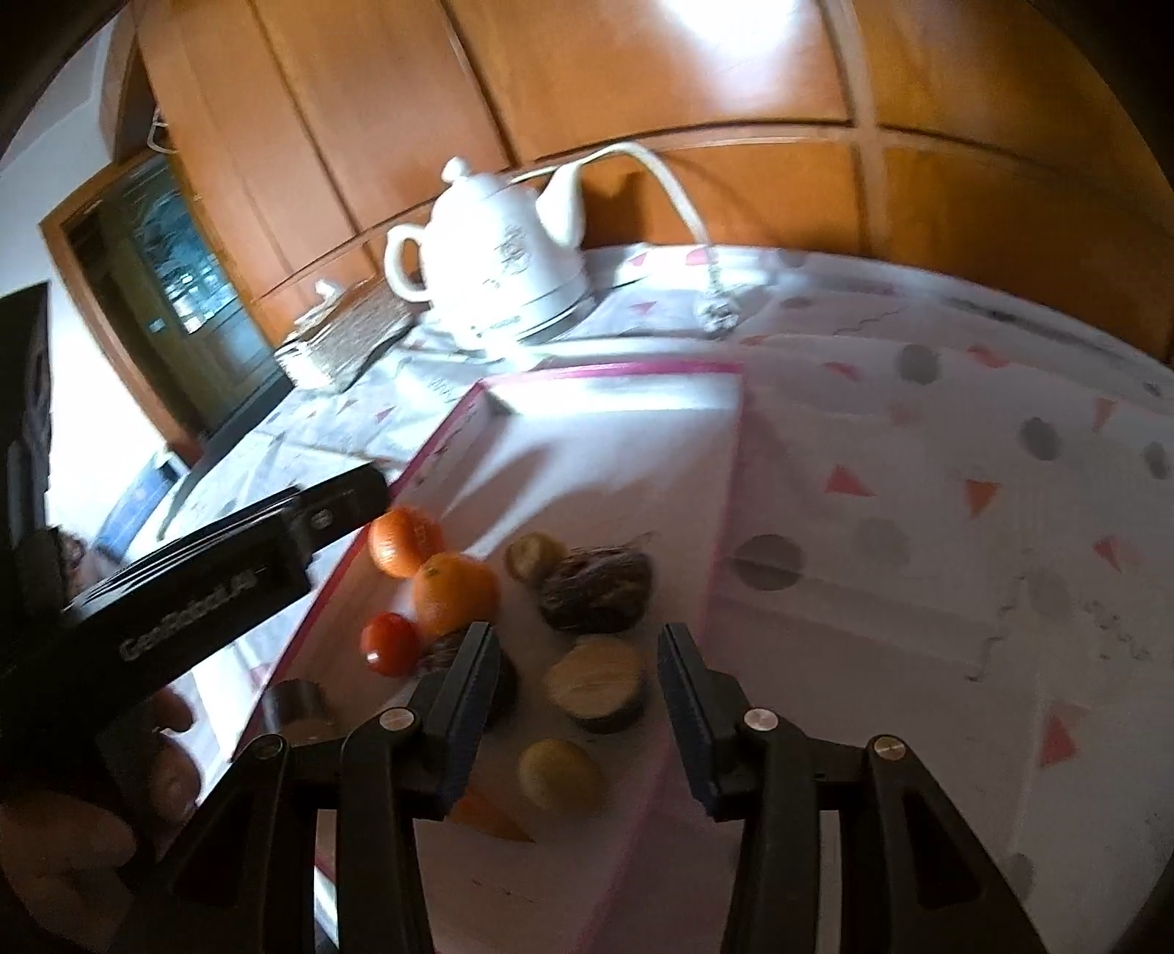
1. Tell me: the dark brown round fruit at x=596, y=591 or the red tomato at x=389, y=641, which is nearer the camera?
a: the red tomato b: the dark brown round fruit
b
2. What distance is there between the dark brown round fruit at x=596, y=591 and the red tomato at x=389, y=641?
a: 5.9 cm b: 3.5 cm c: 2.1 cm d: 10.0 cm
d
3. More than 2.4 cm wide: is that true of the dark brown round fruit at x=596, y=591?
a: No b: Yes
b
